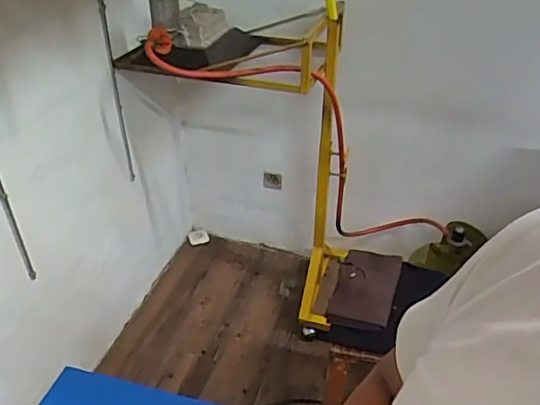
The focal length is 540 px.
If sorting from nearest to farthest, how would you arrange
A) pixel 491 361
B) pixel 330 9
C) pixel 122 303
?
pixel 491 361
pixel 330 9
pixel 122 303

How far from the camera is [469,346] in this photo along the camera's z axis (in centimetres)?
29.6

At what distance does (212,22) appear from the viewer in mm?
1578

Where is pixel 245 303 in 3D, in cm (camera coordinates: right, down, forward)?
(-9.6, 39.4, 209.8)

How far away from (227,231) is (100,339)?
2.267 feet

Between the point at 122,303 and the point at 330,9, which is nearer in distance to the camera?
the point at 330,9

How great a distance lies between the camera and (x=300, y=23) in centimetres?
171.1

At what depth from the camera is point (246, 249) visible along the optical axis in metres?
2.318

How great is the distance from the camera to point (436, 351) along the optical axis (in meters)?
0.322

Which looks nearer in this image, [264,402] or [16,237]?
[16,237]

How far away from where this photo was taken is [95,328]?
1808mm

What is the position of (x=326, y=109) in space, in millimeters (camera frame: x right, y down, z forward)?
(169, -278, 1604)

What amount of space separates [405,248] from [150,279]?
0.994 m

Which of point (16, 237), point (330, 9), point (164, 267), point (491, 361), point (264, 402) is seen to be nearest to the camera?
point (491, 361)

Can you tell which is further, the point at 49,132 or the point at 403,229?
the point at 403,229

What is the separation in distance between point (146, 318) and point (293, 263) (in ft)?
2.125

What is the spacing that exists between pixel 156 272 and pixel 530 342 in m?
1.971

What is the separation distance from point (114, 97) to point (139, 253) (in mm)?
643

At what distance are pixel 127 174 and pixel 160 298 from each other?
546 mm

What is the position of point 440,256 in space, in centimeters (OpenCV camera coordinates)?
(56.6, 18.0, 178.7)

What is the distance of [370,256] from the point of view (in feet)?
4.769

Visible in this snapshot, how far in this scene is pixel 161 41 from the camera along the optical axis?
1427 mm

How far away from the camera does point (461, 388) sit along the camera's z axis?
279 mm
